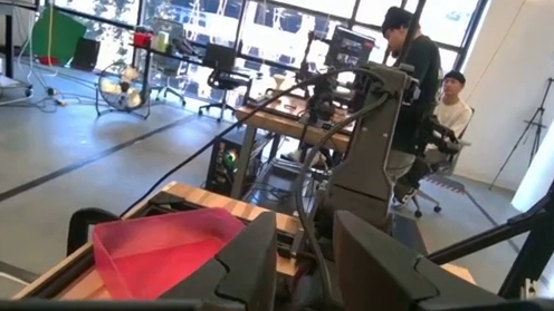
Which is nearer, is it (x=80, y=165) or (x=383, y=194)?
(x=383, y=194)

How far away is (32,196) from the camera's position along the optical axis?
7.477 ft

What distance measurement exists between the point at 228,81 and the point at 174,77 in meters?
0.952

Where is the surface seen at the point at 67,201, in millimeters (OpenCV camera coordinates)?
(-1373, 301, 2339)

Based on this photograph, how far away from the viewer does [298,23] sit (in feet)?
14.753

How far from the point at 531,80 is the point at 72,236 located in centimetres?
491.9

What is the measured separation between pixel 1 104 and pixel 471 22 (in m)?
5.248

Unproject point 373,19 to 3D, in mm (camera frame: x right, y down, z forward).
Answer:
(1187, -1671, 4497)

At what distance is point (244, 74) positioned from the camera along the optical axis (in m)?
4.385

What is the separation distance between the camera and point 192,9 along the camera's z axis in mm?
4566

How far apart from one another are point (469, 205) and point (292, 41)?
9.329 feet

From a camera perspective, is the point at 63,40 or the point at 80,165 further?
the point at 63,40

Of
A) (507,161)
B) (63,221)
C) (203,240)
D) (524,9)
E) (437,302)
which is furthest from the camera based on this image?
(507,161)

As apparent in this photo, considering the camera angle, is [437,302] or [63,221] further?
[63,221]

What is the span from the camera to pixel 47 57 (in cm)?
440.7

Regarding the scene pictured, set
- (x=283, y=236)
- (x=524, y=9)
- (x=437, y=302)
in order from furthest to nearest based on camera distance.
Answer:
(x=524, y=9) → (x=283, y=236) → (x=437, y=302)

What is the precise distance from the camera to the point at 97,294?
1.685 ft

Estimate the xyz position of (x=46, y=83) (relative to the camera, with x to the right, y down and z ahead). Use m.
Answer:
(-2.906, -0.914, 4.530)

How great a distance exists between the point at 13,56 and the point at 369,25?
4081 mm

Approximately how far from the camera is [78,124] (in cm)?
365.8

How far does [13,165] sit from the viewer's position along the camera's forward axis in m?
2.585

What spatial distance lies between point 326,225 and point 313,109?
180.2cm

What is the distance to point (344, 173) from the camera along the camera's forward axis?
0.366m
